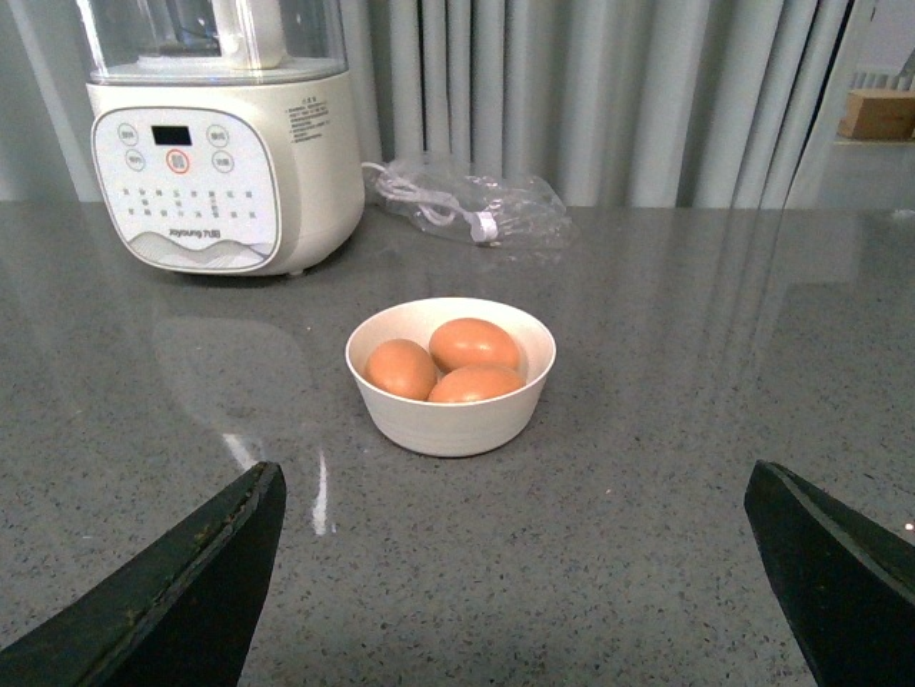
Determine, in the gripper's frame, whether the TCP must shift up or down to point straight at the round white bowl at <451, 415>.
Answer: In the gripper's frame, the vertical direction toward the round white bowl at <451, 415> is down.
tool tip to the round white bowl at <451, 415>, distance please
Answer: About 7.3 in from the round white bowl at <451, 415>.
